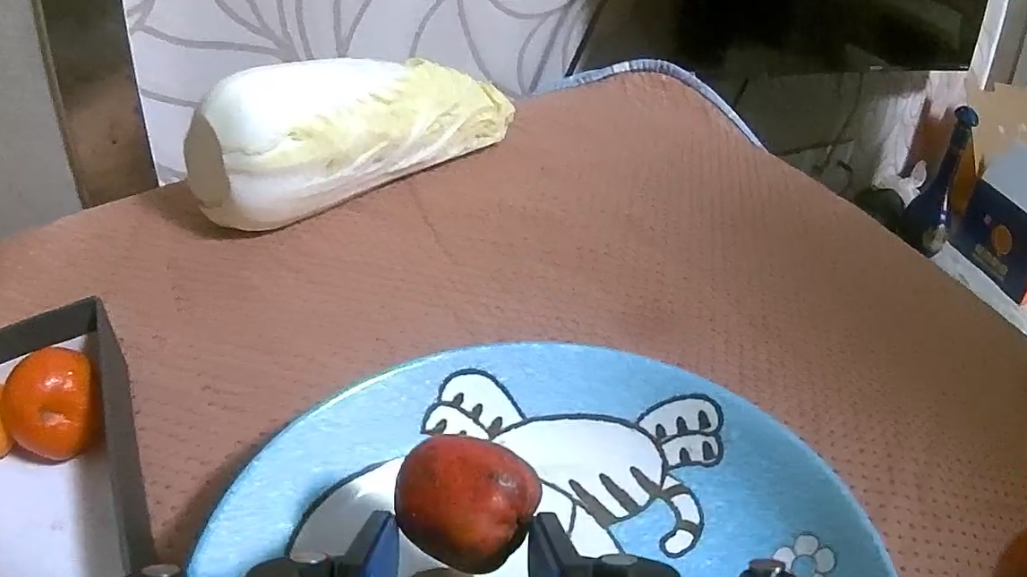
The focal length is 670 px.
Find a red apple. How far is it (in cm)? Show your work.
Position in the image: (466, 503)
Edge pixels: (437, 560), (489, 439)
Size in pixels = √((489 - 437)² + (560 - 439)²) = 132 px
True size ≈ 3.0 cm
Distance from the camera = focal length × true size / size in pixels = 670 × 3.0 / 132 = 15.2 cm
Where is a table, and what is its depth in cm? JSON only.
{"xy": [646, 259], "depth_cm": 33.1}
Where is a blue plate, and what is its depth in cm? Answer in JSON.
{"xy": [807, 474], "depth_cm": 19.6}
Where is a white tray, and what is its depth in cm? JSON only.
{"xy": [19, 528], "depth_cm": 20.1}
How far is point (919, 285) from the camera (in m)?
0.334
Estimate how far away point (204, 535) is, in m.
0.170
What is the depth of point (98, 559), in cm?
19.6
